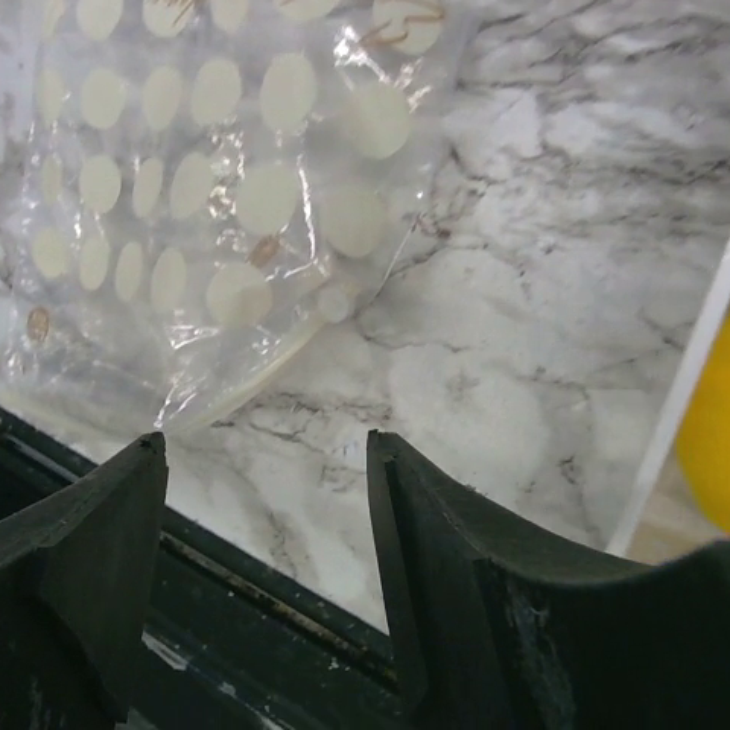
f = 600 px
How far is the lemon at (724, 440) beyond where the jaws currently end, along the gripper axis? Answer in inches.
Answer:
0.8 inches
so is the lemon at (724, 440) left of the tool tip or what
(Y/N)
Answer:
N
